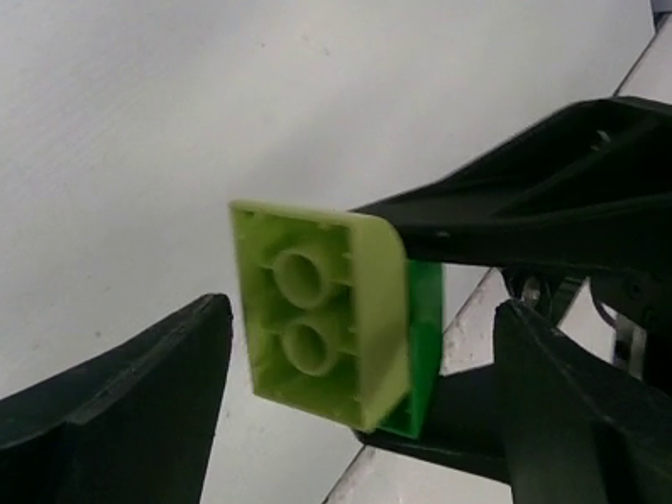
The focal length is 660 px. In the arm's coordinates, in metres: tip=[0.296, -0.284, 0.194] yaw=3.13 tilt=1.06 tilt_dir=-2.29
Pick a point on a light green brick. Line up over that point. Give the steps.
Light green brick: pixel (310, 332)
Where the gripper would land: (357, 310)
Gap right in the picture ≈ -0.019 m
Gap up in the picture ≈ 0.000 m
Picture right, in the arm's axes = (cos(yaw), sin(yaw)) = (cos(3.13), sin(3.13)) = (-1.000, 0.012)
Picture up, in the arm's axes = (-sin(yaw), cos(yaw)) = (-0.012, -1.000)
Move = gap right × picture right + gap up × picture up = -0.019 × (-1.000, 0.012) + 0.000 × (-0.012, -1.000) = (0.019, 0.000) m
Goal = tip + move = (0.296, -0.284) + (0.019, 0.000) = (0.315, -0.284) m
Length of the move = √(0.019² + 0.000²) = 0.019 m
Lined up before the move (within 0.02 m)? 0.019 < 0.02, so yes
